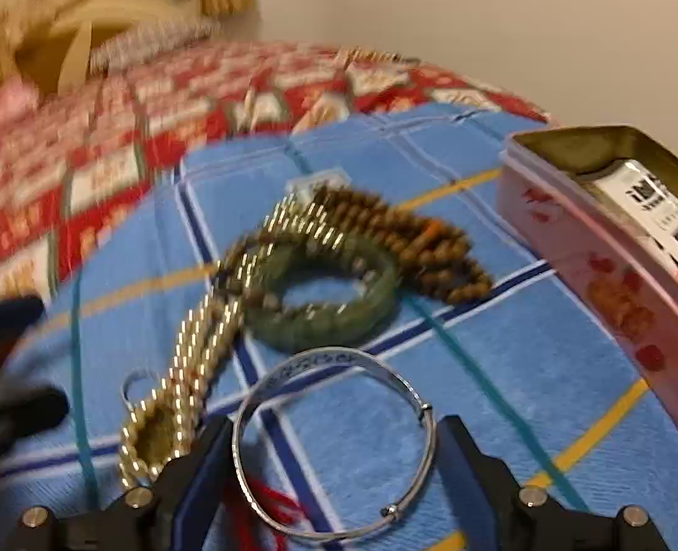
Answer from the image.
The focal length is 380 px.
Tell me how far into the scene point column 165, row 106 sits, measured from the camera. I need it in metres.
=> 0.481 metres
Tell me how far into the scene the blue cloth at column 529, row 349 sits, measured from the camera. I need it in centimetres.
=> 14.0 centimetres
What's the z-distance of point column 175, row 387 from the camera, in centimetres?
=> 12.9 centimetres
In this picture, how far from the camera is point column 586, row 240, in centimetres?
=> 14.6 centimetres
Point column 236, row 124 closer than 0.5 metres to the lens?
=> yes
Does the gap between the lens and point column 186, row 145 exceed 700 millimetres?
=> no
